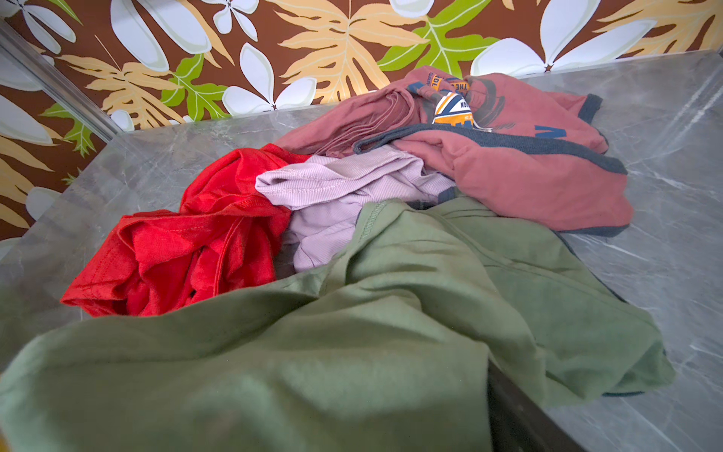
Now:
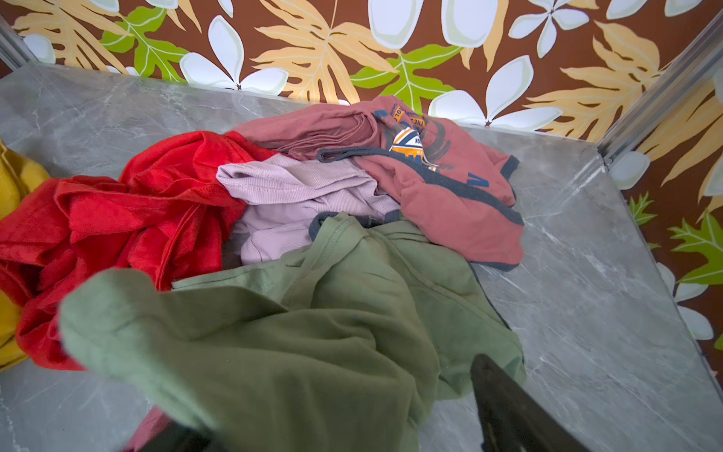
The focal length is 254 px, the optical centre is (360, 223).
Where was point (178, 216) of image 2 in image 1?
[225, 233]
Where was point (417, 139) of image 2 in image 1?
[463, 103]
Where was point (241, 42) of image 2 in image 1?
[268, 62]
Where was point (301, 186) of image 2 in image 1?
[340, 180]
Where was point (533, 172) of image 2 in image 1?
[624, 108]
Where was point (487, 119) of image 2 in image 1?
[546, 62]
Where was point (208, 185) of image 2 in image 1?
[248, 197]
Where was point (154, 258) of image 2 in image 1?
[210, 278]
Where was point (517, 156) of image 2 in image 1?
[598, 93]
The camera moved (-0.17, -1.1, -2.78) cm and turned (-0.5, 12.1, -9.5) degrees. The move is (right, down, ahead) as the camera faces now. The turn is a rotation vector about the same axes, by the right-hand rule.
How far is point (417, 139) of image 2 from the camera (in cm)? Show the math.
In image 1: (463, 103)
Lens distortion: small
Corrected for the turn = (463, 103) rotated by (0.5, -12.1, 9.5) degrees = (422, 122)
Disparity in y = 122 − 139 = -17 px
Pixels from centre = 122 − 223 = -101 px
Depth = (focal length × move down − pixels from centre × move ahead) / disparity = (254 × (-1.1) − (-101) × (-2.78)) / (-17) = (-279.4 − 280.78) / (-17) = -560.18 / (-17) = 33.0 cm
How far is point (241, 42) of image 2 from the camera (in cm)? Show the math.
In image 1: (268, 62)
Lens distortion: small, but non-square pixels can throw off triangulation
Estimated depth ≈ 45.6 cm
